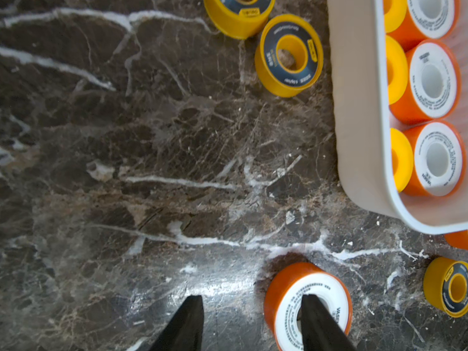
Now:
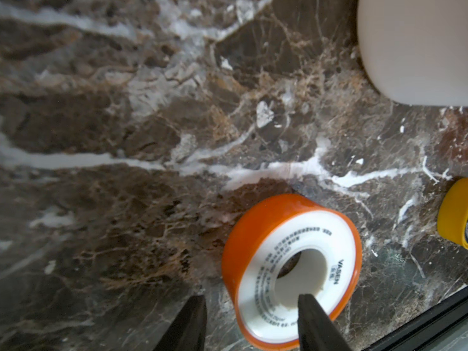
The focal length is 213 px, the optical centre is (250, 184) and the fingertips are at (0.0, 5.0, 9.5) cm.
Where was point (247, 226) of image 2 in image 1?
[279, 280]
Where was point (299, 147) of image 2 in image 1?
[310, 234]
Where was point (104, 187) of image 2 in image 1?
[212, 254]
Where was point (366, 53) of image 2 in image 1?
[343, 183]
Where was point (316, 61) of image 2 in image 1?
[317, 190]
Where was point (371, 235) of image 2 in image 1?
[366, 297]
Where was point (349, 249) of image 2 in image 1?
[343, 301]
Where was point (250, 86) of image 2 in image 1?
[282, 204]
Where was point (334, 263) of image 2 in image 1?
[334, 309]
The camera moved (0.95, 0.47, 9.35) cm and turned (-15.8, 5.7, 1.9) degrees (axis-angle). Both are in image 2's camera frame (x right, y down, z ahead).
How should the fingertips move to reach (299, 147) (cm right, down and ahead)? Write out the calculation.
Same point in image 1: (310, 234)
Lens distortion: small, but non-square pixels can throw off triangulation
Estimated depth ≈ 11.3 cm
Right of the camera ≈ 2.6 cm
Down from the camera ≈ -1.8 cm
Offset = (right, down, depth) − fingertips = (2.6, -1.8, 11.3) − (0.0, 5.0, 9.5) = (2.6, -6.8, 1.8) cm
Between the fingers? no
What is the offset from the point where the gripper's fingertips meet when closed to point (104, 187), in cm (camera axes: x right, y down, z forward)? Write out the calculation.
Same point in image 1: (212, 254)
Lens distortion: small
With the camera's turn undone = (212, 254) rotated by (15.8, -5.7, -1.9) degrees = (193, 195)
Shift in x = 193 − 104 = 89 px
Pixels from centre = 193 − 250 = -57 px
Depth = (focal length × move right − pixels from centre × move ahead) / shift = (213 × 0.95 − (-57) × 9.35) / 89 = (202.35 − (-532.95)) / 89 = 735.3 / 89 = 8.3 cm
Right of the camera = (x − centre x) × depth / focal length = (104 − 250) × 8.3 / 213 = -5.7 cm
Down from the camera = (y − centre y) × depth / focal length = (187 − 184) × 8.3 / 213 = 0.1 cm
Offset = (right, down, depth) − fingertips = (-5.7, 0.1, 8.3) − (0.0, 5.0, 9.5) = (-5.7, -4.9, -1.2) cm
Between the fingers? no
